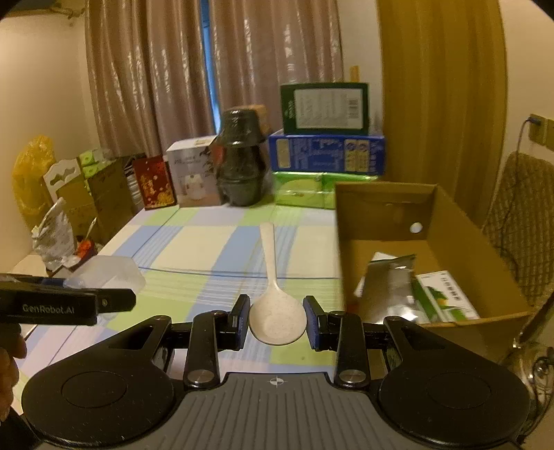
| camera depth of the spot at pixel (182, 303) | 39.9 centimeters |
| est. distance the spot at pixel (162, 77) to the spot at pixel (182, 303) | 150.4 centimeters |
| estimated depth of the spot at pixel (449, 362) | 5.4 centimeters |
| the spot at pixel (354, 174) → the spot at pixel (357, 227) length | 14.7 centimeters |
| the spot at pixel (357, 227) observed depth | 49.0 centimeters |
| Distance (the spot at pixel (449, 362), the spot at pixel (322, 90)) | 56.5 centimeters |
